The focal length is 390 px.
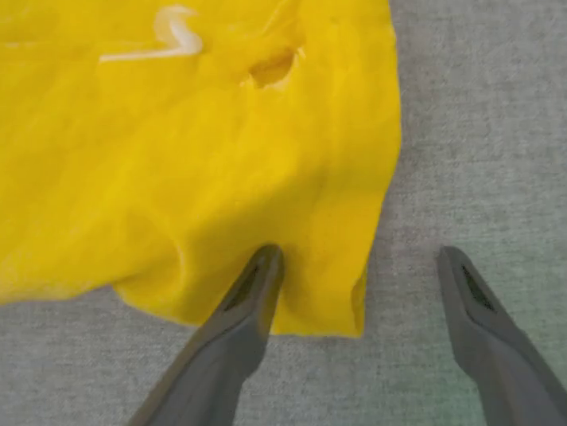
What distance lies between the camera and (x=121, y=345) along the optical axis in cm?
12.2

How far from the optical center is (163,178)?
0.344 feet

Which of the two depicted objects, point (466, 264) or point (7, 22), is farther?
point (7, 22)

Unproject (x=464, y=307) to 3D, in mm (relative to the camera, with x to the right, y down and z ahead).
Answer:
(38, 20, 78)

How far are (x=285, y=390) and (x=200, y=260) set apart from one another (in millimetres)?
43

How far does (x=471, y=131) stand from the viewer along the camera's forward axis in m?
0.10

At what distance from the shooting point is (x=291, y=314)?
4.03 inches

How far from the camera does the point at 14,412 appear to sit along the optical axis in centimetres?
13.0

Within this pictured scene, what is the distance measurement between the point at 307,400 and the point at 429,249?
0.05 metres

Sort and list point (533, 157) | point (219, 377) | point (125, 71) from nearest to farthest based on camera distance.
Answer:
point (219, 377) → point (533, 157) → point (125, 71)

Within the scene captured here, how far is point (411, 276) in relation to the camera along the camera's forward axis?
3.99 inches

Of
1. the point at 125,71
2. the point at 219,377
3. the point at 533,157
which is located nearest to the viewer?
the point at 219,377

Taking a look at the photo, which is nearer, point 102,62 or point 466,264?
point 466,264

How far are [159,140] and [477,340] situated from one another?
0.295 feet

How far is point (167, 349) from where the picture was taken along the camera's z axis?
0.12 meters

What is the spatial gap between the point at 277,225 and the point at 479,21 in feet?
0.26

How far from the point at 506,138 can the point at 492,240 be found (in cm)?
2.8

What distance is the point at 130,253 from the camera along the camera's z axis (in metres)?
0.10

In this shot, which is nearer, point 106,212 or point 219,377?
point 219,377

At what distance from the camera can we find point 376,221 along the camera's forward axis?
0.10 meters

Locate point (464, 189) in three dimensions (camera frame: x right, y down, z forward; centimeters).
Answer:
(4.8, -0.6, 9.9)

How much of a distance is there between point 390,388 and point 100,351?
83mm

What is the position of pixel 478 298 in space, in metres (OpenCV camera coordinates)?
(0.043, 0.019, 0.082)
